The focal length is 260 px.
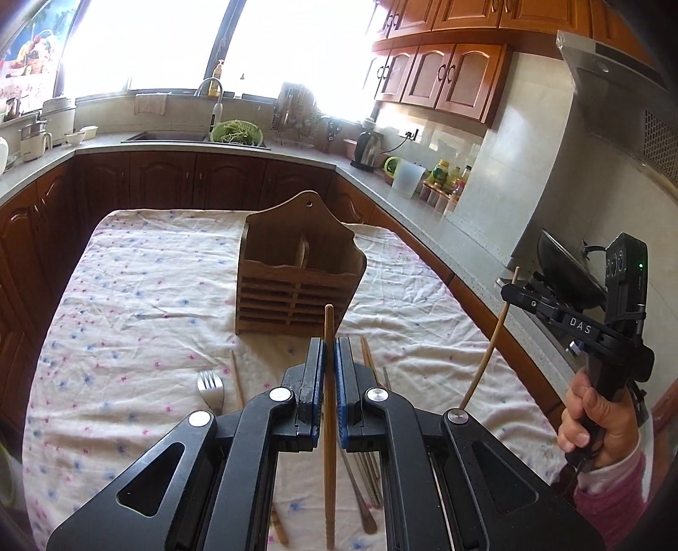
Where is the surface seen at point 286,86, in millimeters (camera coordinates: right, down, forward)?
(-248, -1202, 1304)

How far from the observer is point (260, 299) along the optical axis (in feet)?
1.006

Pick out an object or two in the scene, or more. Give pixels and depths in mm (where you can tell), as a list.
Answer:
- loose chopstick [237, 377]: 277 mm
- wooden chopstick [329, 407]
- steel fork [211, 388]: 245 mm
- wooden utensil holder [297, 276]: 295 mm
- flower-print cloth [140, 271]: 356 mm

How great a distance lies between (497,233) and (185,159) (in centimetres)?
137.6

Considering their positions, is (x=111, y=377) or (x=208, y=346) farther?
(x=208, y=346)

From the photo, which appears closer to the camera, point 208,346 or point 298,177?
point 208,346

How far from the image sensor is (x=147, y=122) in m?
1.162

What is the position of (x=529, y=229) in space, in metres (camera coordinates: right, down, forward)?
(0.709, -0.170, 0.698)

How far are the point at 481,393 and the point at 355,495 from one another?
10.89 inches

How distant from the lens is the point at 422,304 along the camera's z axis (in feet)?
1.699

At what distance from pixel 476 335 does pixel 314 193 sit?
1.406ft

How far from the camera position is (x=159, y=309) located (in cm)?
31.5

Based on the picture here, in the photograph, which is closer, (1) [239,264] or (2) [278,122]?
(1) [239,264]

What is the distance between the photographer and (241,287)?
29.0 cm

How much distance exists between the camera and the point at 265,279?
0.291 m

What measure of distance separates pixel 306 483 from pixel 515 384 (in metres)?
0.427

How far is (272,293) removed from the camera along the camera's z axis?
0.999ft

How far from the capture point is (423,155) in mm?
1431
